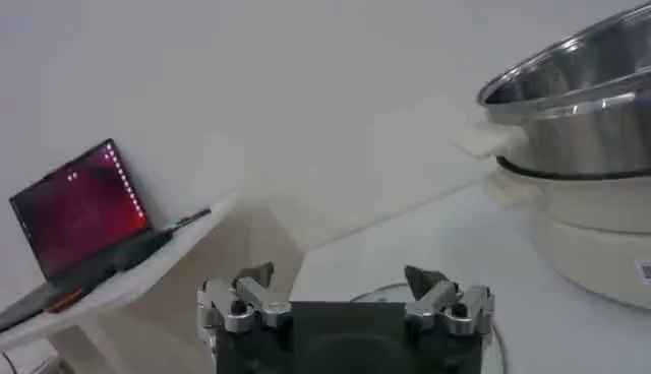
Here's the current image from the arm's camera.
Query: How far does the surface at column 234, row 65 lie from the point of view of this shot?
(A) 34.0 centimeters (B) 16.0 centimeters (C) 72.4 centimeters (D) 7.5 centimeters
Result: (C) 72.4 centimeters
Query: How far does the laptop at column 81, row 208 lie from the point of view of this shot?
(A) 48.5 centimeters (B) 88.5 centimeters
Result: (B) 88.5 centimeters
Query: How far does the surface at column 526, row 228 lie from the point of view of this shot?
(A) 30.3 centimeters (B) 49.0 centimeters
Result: (B) 49.0 centimeters
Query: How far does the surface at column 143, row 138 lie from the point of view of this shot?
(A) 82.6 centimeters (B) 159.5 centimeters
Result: (A) 82.6 centimeters
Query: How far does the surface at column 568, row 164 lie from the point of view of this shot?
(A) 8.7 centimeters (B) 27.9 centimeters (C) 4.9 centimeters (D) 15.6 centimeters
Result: (B) 27.9 centimeters
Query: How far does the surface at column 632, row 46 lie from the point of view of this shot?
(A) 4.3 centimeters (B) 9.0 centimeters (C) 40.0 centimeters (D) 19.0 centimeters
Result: (C) 40.0 centimeters
